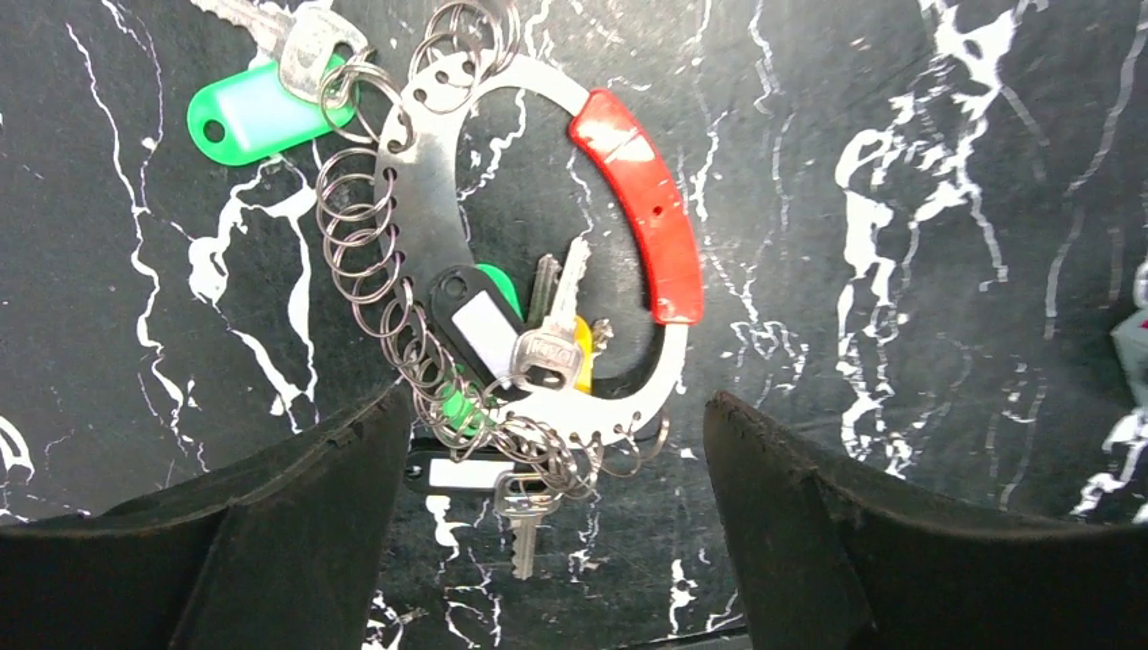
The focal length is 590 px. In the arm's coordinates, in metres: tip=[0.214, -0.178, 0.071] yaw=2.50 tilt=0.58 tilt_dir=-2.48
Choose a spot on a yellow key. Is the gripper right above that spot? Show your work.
Yellow key: at (584, 335)
Where the gripper would land: (533, 346)
Offset right in the image ≈ 0.018 m
Offset up in the image ≈ -0.001 m
Image right, in the arm's axes = (cos(yaw), sin(yaw)) = (cos(2.50), sin(2.50)) = (-0.801, 0.598)
Image up, in the arm's axes = (-sin(yaw), cos(yaw)) = (-0.598, -0.801)
Move = offset right × image right + offset up × image up = 0.018 × (-0.801, 0.598) + (-0.001) × (-0.598, -0.801) = (-0.014, 0.012) m
Goal = tip + move = (0.214, -0.178) + (-0.014, 0.012) = (0.200, -0.166) m
Length of the move = √((-0.014)² + 0.012²) = 0.018 m
Lined up (within 0.02 m)? 0.018 < 0.02, so yes
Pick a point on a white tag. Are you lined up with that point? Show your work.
White tag: at (471, 474)
Where the gripper would land: (533, 346)
Offset right in the image ≈ -0.021 m
Offset up in the image ≈ -0.053 m
Image right, in the arm's axes = (cos(yaw), sin(yaw)) = (cos(2.50), sin(2.50)) = (-0.801, 0.598)
Image up, in the arm's axes = (-sin(yaw), cos(yaw)) = (-0.598, -0.801)
Move = offset right × image right + offset up × image up = -0.021 × (-0.801, 0.598) + (-0.053) × (-0.598, -0.801) = (0.049, 0.030) m
Goal = tip + move = (0.214, -0.178) + (0.049, 0.030) = (0.263, -0.148) m
Length of the move = √(0.049² + 0.030²) = 0.057 m
Lined up (within 0.02 m)? 0.057 ≥ 0.02, so no
